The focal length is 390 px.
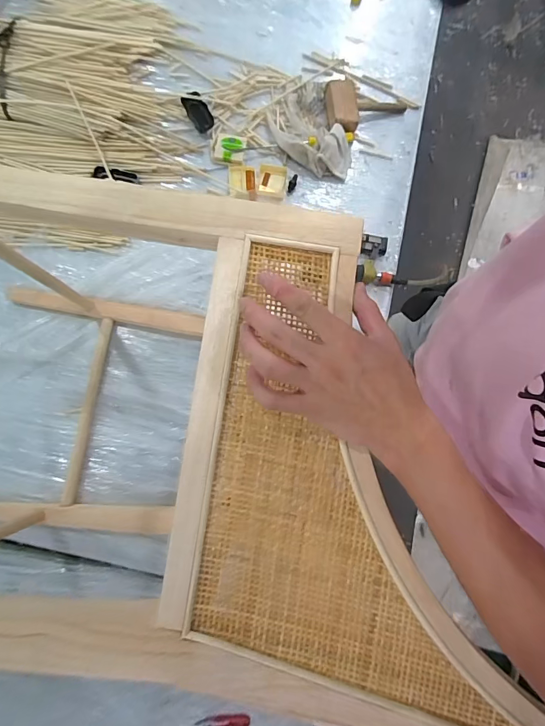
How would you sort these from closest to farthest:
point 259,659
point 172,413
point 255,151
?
point 259,659 → point 172,413 → point 255,151

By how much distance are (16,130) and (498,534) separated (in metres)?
1.264

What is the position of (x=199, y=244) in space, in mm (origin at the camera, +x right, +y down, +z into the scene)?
(-73, -119, 391)

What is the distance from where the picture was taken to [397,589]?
1.149ft

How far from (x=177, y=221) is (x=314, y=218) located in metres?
0.128

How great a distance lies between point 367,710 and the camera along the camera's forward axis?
1.106 ft

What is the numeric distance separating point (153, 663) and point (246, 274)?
353 mm

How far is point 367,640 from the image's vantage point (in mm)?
349

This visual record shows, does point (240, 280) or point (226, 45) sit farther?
point (226, 45)

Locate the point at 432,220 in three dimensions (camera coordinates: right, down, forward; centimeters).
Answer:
(61.9, -55.1, 151.6)

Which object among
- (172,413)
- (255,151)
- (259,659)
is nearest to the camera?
(259,659)

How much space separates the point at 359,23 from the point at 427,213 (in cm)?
66.9

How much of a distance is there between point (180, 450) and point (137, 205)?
0.569 meters

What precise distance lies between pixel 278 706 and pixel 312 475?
0.656 feet

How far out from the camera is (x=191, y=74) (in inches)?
40.74

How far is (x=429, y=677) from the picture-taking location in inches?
13.64

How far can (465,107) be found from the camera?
1.671m

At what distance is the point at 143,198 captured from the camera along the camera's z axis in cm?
37.0

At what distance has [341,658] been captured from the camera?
1.144 ft

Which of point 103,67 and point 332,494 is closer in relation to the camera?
point 332,494

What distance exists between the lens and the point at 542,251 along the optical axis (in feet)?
1.026

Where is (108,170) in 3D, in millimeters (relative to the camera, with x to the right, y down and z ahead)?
(-396, -465, 942)
